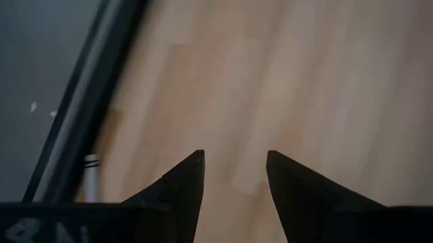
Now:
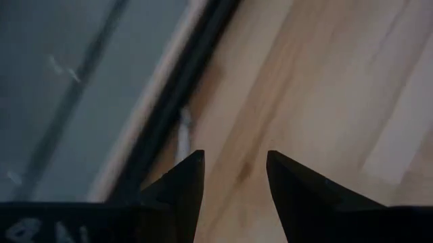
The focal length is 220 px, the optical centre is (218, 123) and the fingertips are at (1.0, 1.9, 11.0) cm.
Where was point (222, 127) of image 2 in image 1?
[122, 167]
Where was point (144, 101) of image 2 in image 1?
[55, 152]
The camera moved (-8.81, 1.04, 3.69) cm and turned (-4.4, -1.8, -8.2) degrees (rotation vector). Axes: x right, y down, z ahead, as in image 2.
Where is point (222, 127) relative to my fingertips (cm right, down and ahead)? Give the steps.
In image 1: (122, 167)
Lens distortion: small
Corrected for the turn = (122, 167) rotated by (4.4, 1.8, 8.2) degrees = (127, 136)
Parallax in x = 127 - 222 = -95 px
Pixels from centre = 127 - 218 = -91 px
Depth = (focal length * move right - pixels from centre * move ahead) / parallax = (220 * (-8.81) - (-91) * 3.69) / (-95) = (-1938.2 - (-335.79)) / (-95) = -1602.41 / (-95) = 16.9 cm
Right of the camera = (x - centre x) * depth / focal length = (222 - 218) * 16.9 / 220 = 0.3 cm
Down from the camera = (y - centre y) * depth / focal length = (127 - 123) * 16.9 / 220 = 0.3 cm
From the fingertips = (right, down, depth) - fingertips = (0.3, 0.3, 16.9) - (1.0, 1.9, 11.0) = (-0.7, -1.6, 5.9) cm
Is that point where the fingertips would close? no
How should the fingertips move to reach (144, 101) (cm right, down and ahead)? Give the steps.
In image 1: (55, 152)
Lens distortion: small
Corrected for the turn = (55, 152) rotated by (4.4, 1.8, 8.2) degrees = (65, 112)
Parallax in x = 65 - 144 = -79 px
Pixels from centre = 65 - 218 = -153 px
Depth = (focal length * move right - pixels from centre * move ahead) / parallax = (220 * (-8.81) - (-153) * 3.69) / (-79) = (-1938.2 - (-564.57)) / (-79) = -1373.63 / (-79) = 17.4 cm
Right of the camera = (x - centre x) * depth / focal length = (144 - 218) * 17.4 / 220 = -5.9 cm
Down from the camera = (y - centre y) * depth / focal length = (101 - 123) * 17.4 / 220 = -1.7 cm
From the fingertips = (right, down, depth) - fingertips = (-5.9, -1.7, 17.4) - (1.0, 1.9, 11.0) = (-6.9, -3.6, 6.4) cm
Is that point where the fingertips would close? no
